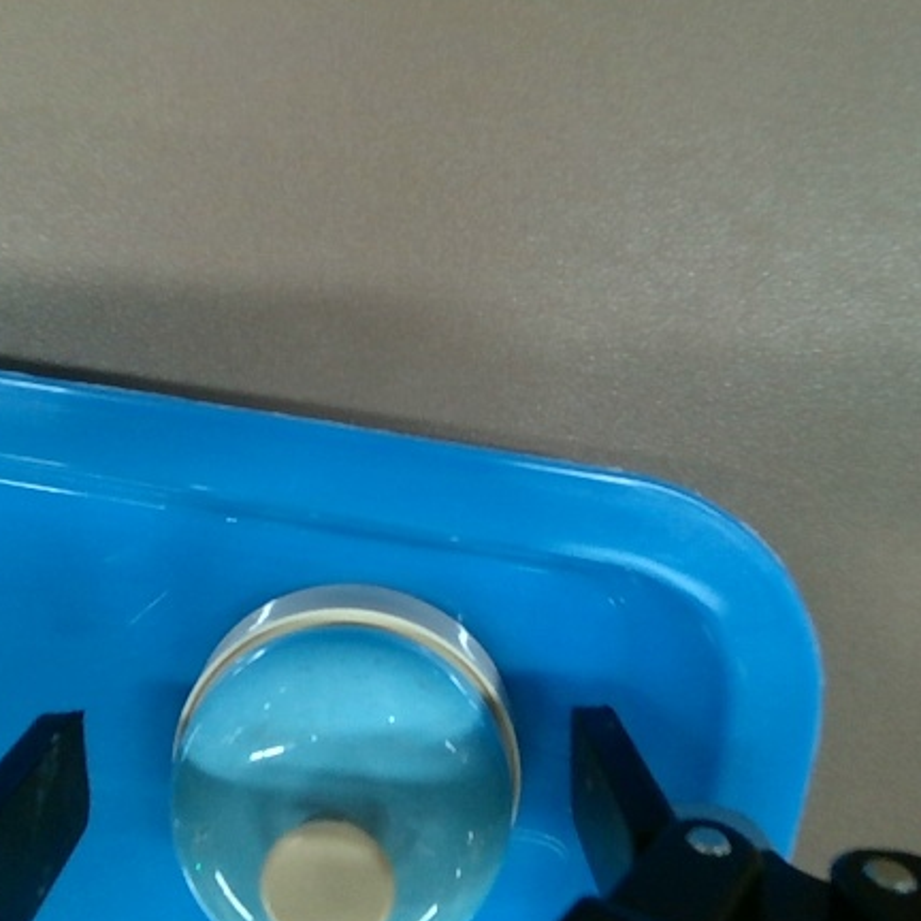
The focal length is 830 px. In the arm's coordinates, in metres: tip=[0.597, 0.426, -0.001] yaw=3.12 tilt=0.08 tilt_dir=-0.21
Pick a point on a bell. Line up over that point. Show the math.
Bell: at (333, 817)
Going straight down, the gripper lands at: (328, 723)
Error right in the picture ~ 0.007 m
Error up in the picture ~ 0.004 m
Picture right, in the arm's axes = (cos(yaw), sin(yaw)) = (cos(3.12), sin(3.12)) = (-1.000, 0.022)
Picture up, in the arm's axes = (-sin(yaw), cos(yaw)) = (-0.022, -1.000)
Move = error right * picture right + error up * picture up = 0.007 * (-1.000, 0.022) + 0.004 * (-0.022, -1.000) = (-0.007, -0.004) m
New position = tip + move = (0.597, 0.426) + (-0.007, -0.004) = (0.590, 0.422) m
Length of the move = sqrt((-0.007)**2 + (-0.004)**2) = 0.008 m
Lined up before moving (within 0.02 m)? 0.008 < 0.02, so yes
